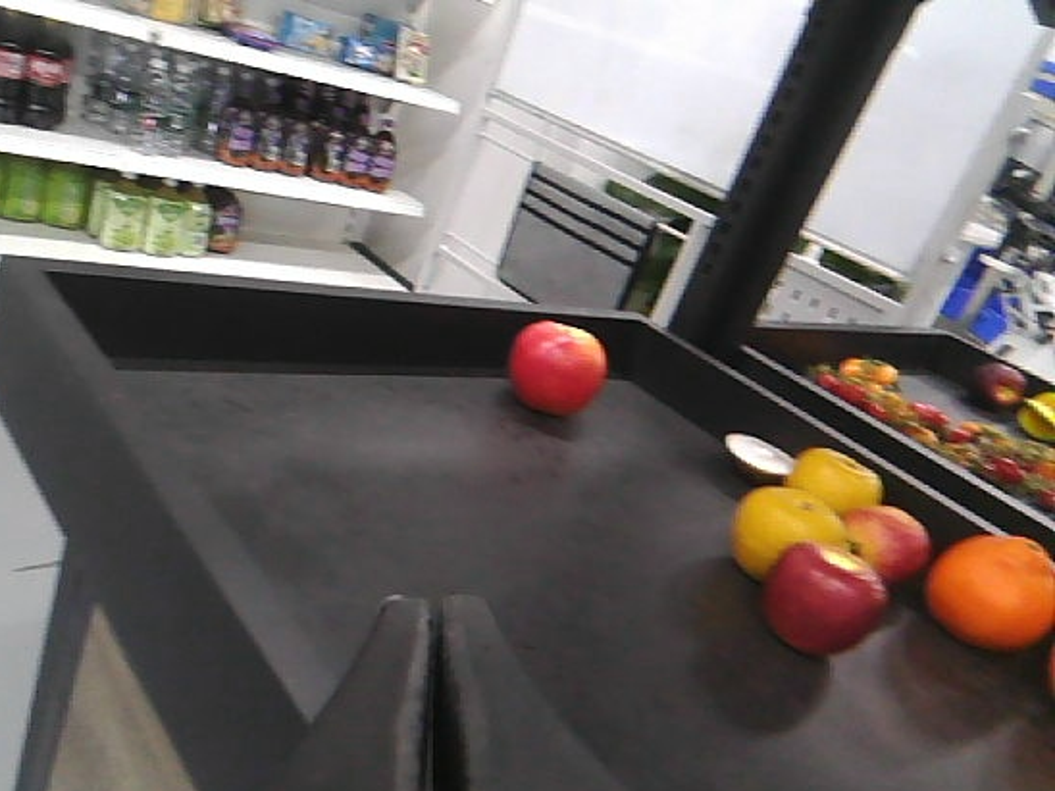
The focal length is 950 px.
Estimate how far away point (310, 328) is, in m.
0.858
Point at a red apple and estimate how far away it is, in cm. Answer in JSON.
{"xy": [826, 597], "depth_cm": 67.1}
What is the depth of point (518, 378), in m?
0.939
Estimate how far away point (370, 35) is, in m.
2.853
